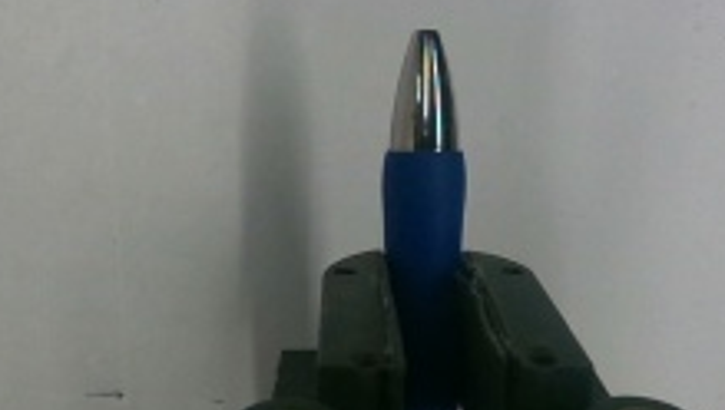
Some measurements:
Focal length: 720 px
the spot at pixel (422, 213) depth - 91 millimeters.
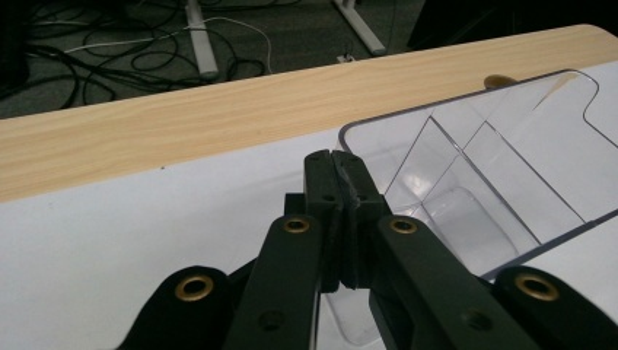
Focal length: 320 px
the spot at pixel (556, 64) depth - 371 millimeters.
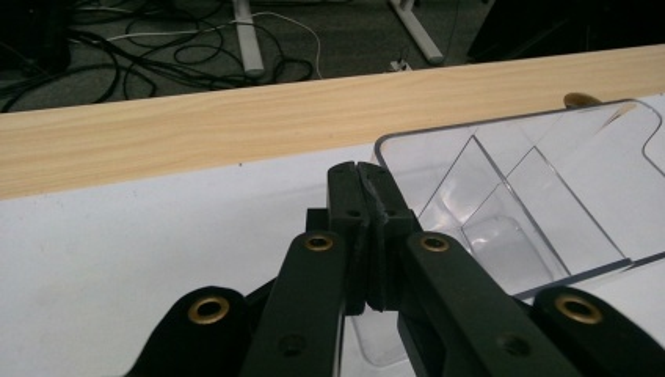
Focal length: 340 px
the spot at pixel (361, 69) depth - 1333 millimeters.
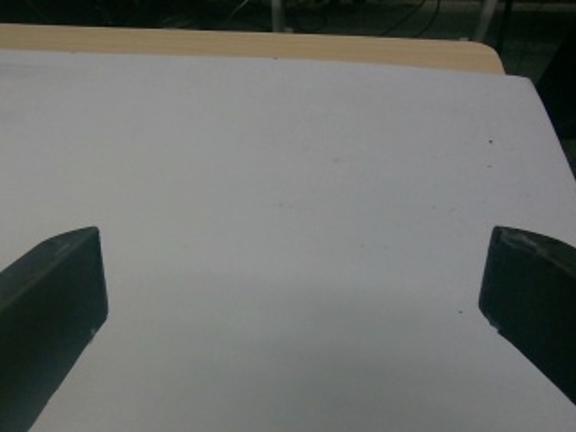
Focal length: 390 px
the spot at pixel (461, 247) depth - 212 millimeters.
